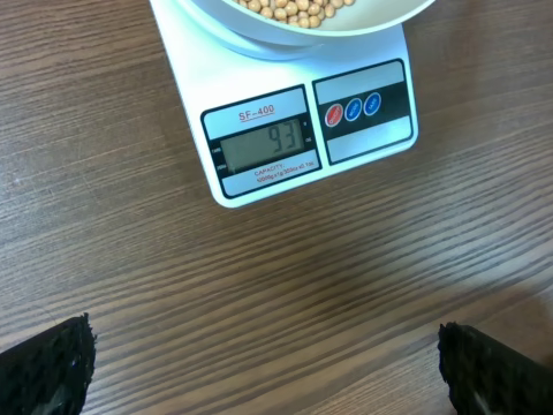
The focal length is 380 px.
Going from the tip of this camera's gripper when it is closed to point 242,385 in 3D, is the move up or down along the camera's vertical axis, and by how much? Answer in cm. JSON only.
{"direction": "down", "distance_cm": 9.4}

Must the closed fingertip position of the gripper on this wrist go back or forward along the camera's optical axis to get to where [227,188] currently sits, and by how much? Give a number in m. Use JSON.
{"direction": "forward", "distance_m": 0.137}

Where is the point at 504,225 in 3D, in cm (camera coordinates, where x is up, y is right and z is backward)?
(-1.5, 19.2, -31.4)

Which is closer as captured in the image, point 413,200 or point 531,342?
point 413,200

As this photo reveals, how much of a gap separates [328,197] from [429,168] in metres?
0.09

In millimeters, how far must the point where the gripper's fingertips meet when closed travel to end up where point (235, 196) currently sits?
147

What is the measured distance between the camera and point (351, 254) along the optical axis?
27.8cm

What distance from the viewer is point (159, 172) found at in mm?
236

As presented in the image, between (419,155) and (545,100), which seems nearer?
(419,155)

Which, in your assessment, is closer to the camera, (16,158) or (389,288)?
(16,158)

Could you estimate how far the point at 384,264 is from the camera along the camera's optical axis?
0.941 feet

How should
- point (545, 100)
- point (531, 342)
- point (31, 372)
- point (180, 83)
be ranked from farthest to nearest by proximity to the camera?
point (531, 342), point (545, 100), point (180, 83), point (31, 372)

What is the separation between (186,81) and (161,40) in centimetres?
3.8

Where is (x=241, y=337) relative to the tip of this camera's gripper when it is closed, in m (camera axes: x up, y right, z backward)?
(-0.057, -0.024, -0.167)

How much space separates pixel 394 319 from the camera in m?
0.29

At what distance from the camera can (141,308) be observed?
0.794ft

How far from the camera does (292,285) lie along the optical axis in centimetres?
26.8

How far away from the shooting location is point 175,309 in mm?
248

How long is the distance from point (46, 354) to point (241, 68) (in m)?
0.18

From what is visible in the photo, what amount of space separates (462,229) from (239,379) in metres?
0.21

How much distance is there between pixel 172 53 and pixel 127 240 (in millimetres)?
116

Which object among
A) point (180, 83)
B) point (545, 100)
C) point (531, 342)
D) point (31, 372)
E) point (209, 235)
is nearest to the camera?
point (31, 372)

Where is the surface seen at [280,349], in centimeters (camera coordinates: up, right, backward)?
(-10.4, 0.3, -27.1)

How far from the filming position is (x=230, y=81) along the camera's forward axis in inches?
8.63

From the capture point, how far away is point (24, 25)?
0.684ft

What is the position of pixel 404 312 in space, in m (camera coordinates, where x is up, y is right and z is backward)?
(-0.084, 0.102, -0.297)

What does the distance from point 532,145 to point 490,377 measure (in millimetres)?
303
